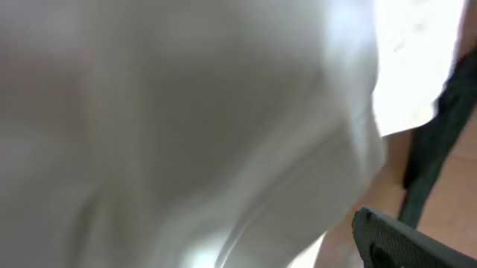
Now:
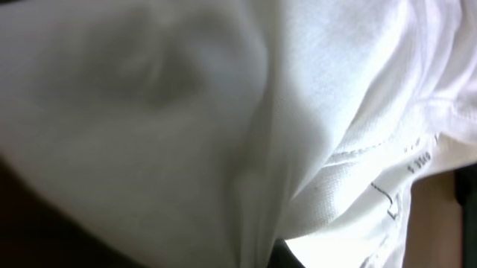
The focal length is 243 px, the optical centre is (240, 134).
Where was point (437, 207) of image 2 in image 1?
[384, 182]
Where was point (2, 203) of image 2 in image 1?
out of view
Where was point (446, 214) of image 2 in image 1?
[390, 193]
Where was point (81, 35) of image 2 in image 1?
out of view
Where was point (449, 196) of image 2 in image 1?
[397, 177]
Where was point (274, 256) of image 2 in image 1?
on the gripper
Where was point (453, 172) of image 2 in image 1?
[408, 157]
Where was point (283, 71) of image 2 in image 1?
out of view
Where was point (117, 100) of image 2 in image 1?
out of view
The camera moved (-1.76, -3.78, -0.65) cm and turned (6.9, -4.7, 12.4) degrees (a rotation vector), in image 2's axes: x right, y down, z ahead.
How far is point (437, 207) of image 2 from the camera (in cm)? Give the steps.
Match in image 1: (384, 182)
Lens distortion: small
With the camera's turn undone = (384, 182) rotated by (-6.9, 4.7, -12.4) degrees = (427, 179)
Shift in y = 179 - 207 = -28 px
Pixels from centre = 179 - 134 = 45 px
Depth = (focal length × move down - pixels from centre × move ahead) / shift = (243 × (-3.78) - 45 × (-0.65)) / (-28) = (-918.54 - (-29.25)) / (-28) = -889.29 / (-28) = 31.8 cm
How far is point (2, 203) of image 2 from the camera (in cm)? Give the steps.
Match in image 1: out of view, so can't triangulate
Estimated depth ≈ 6.5 cm
